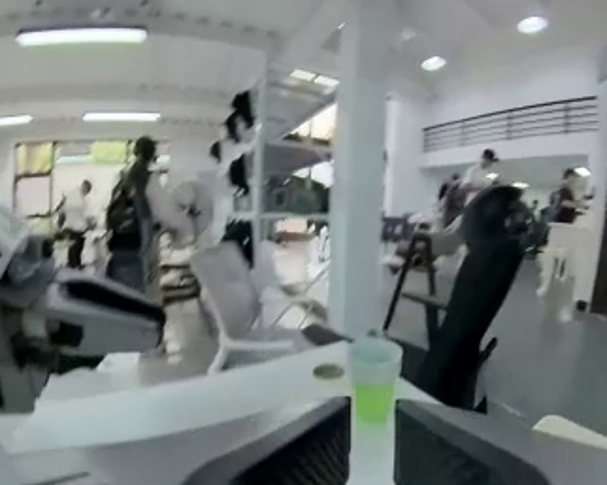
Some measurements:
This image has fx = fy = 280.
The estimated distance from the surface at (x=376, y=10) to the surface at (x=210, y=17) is 6.0 ft.
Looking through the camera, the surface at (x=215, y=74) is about 12.2 ft away.
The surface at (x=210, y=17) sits 8.0 ft from the camera.
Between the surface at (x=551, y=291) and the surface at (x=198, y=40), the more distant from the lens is the surface at (x=198, y=40).
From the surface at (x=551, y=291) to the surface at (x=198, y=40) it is 14.4 ft.
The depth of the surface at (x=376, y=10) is 4.8 ft.
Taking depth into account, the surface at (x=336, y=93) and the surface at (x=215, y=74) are 9.4 ft apart.
